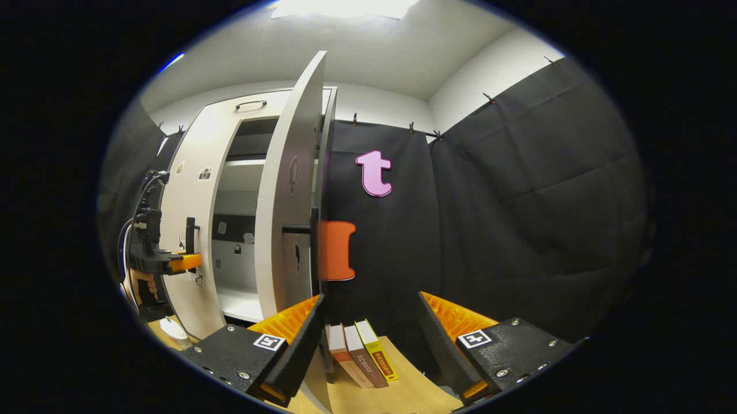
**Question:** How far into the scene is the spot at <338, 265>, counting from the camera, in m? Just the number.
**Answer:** 0.854

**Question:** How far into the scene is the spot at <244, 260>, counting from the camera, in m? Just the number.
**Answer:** 0.595

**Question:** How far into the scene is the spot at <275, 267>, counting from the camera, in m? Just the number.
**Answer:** 0.142

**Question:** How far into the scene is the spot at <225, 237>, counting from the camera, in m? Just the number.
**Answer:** 0.588

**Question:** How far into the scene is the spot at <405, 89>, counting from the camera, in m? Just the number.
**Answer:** 1.863

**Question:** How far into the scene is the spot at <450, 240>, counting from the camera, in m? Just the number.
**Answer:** 0.964

